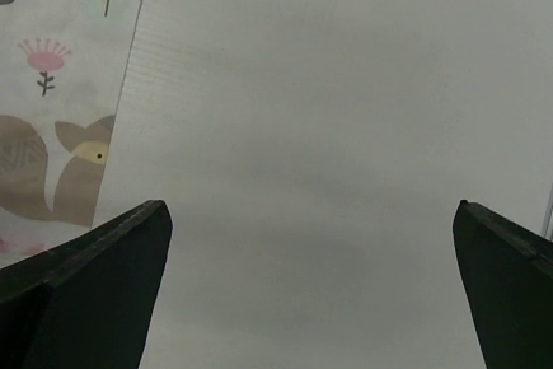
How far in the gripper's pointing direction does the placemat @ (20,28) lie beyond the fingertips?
Approx. 5.1 inches.
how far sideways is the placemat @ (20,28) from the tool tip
5.9 inches left.
